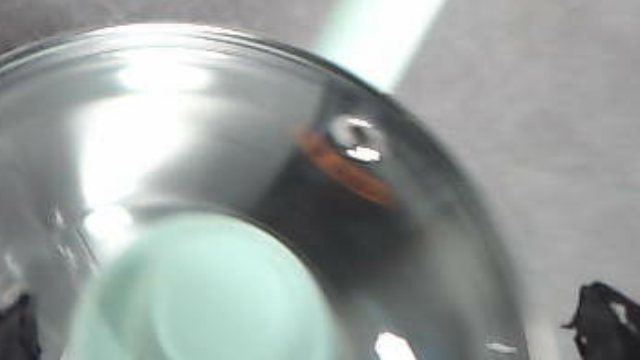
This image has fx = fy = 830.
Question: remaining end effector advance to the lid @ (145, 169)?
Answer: Roughly 8.0 cm.

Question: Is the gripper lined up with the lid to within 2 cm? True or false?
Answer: False.

